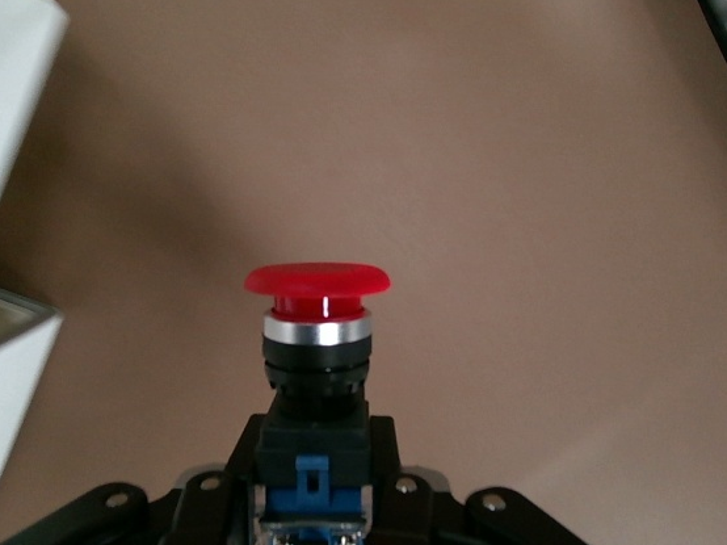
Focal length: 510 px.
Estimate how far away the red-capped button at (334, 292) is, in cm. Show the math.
True span ≈ 3.2 cm
Opposite edges: (253, 292), (379, 292)
Span in the image = 379 - 253 = 126 px
Distance = focal length × true span / span in the image = 510 × 3.2 / 126 = 13.0 cm
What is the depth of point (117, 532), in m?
0.102
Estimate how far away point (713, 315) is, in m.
0.492
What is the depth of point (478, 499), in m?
0.110
